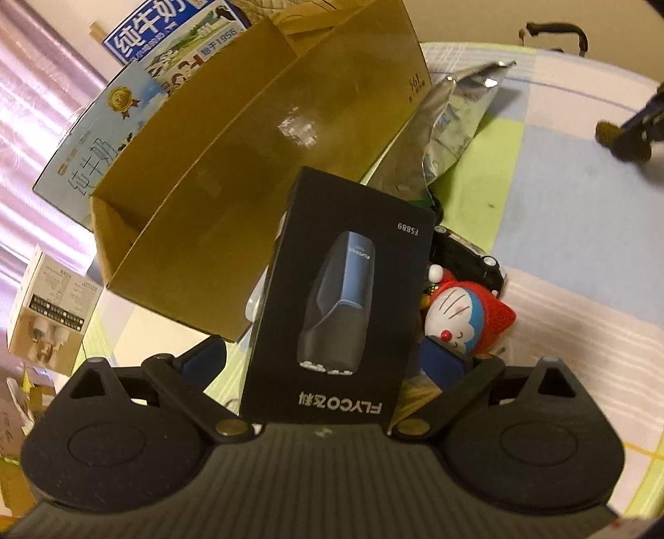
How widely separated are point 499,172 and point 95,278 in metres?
0.636

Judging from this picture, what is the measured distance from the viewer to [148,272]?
0.556ft

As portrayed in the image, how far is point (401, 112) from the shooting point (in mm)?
262

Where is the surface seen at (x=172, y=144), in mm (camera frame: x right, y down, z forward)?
(-184, -145, 324)

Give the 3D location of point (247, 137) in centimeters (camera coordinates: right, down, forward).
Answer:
(-4.7, -7.7, 17.4)

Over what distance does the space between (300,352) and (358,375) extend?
1.12 inches

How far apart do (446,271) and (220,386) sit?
0.658 feet

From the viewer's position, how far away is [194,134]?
13.29 inches

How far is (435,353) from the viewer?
4.63 inches

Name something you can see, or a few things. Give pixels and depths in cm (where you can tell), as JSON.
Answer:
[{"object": "hair tie", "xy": [608, 133]}, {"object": "open cardboard box", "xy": [249, 158], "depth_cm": 18.3}, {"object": "red Doraemon toy", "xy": [461, 319], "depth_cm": 13.4}, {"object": "black FLYCO box", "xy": [340, 299], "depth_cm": 13.4}]

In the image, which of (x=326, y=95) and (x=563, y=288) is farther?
(x=326, y=95)

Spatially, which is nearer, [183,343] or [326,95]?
[326,95]

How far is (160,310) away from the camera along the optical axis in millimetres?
187

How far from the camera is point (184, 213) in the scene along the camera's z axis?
0.170 metres

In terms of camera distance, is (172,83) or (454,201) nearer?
(454,201)

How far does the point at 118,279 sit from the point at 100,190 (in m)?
0.210

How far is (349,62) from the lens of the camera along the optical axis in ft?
0.638

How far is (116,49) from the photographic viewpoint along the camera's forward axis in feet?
1.186
